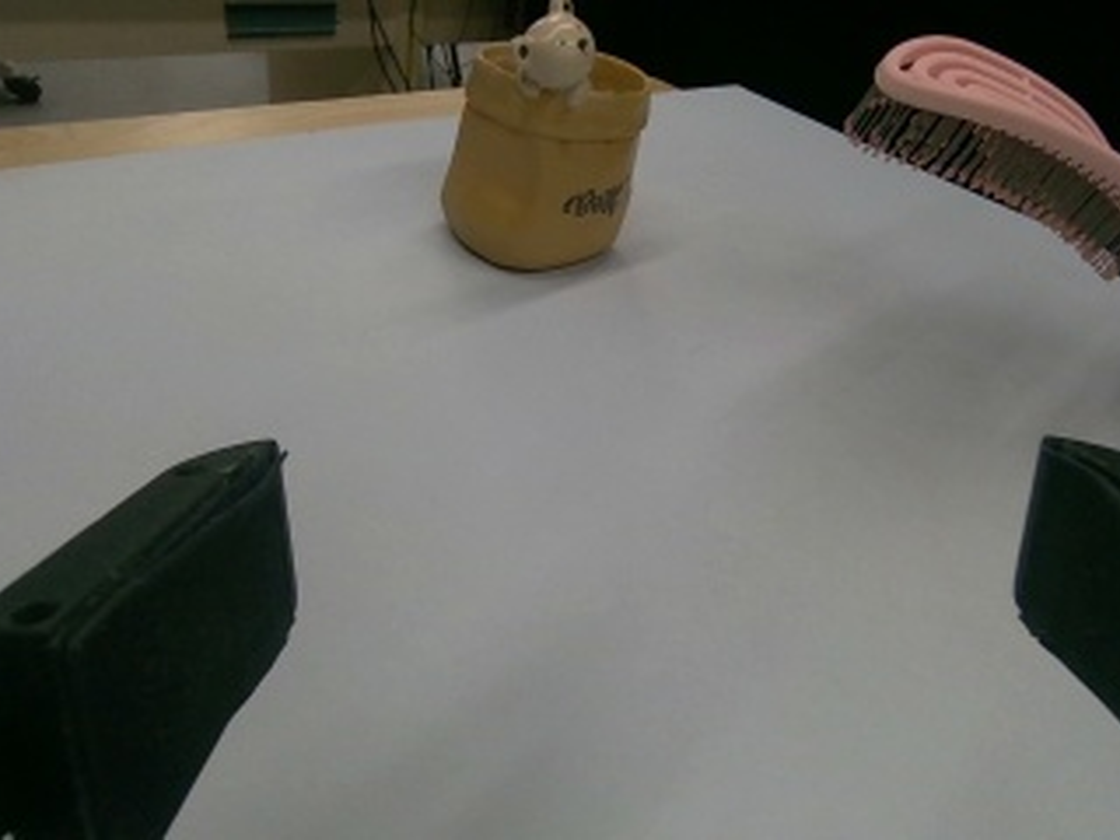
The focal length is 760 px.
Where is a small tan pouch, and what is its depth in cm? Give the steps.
Location: (544, 155)
Edge pixels: (465, 118), (636, 157)
Span in the image = sqrt((636 - 465)**2 + (157 - 118)**2) = 175 px
Real span ~ 7.3 cm
Distance from the camera = focal length * real span / span in the image = 760 * 7.3 / 175 = 31.7 cm
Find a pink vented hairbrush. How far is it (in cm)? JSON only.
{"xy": [1006, 148], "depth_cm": 25.7}
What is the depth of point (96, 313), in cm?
25.9
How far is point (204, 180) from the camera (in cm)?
34.7
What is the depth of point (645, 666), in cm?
19.2
